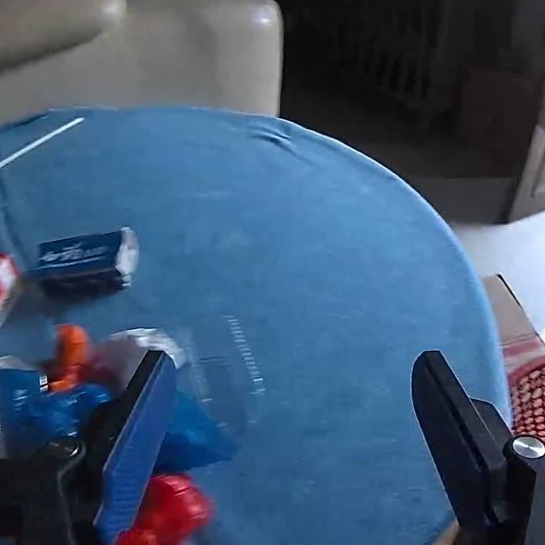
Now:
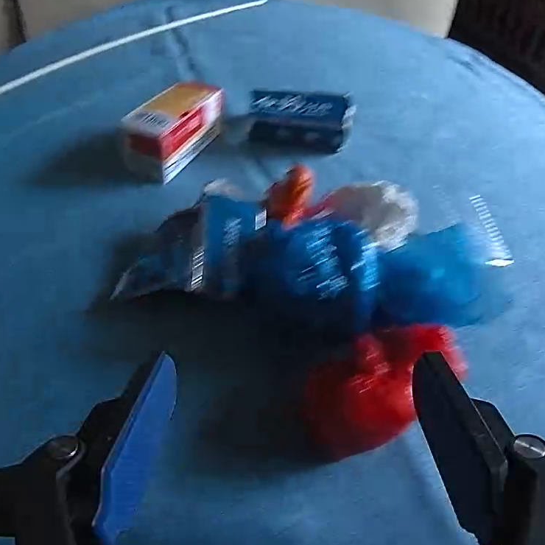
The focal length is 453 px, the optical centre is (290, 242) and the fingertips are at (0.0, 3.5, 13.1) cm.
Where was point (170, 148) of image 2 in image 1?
out of view
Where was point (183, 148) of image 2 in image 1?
out of view
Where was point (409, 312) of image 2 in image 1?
[161, 459]
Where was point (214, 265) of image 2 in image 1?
[10, 434]
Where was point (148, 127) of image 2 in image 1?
out of view
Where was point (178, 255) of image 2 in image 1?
out of view
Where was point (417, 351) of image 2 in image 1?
[161, 501]
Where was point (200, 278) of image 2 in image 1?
[1, 448]
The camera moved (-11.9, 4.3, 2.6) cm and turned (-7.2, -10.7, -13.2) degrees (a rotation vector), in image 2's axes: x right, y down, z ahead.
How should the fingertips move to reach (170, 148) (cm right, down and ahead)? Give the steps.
Match in image 1: out of view, so can't triangulate
Estimated depth ≈ 33.4 cm
Right of the camera ≈ -9.2 cm
Down from the camera ≈ -7.2 cm
From the fingertips = (right, down, depth) − fingertips = (-9.2, -7.2, 33.4) − (0.0, 3.5, 13.1) = (-9.2, -10.7, 20.3) cm
Between the fingers? no
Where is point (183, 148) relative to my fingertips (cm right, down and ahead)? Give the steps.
Match in image 1: out of view, so can't triangulate
Estimated depth ≈ 35.2 cm
Right of the camera ≈ -8.6 cm
Down from the camera ≈ -7.6 cm
From the fingertips = (right, down, depth) − fingertips = (-8.6, -7.6, 35.2) − (0.0, 3.5, 13.1) = (-8.6, -11.1, 22.1) cm
Between the fingers? no
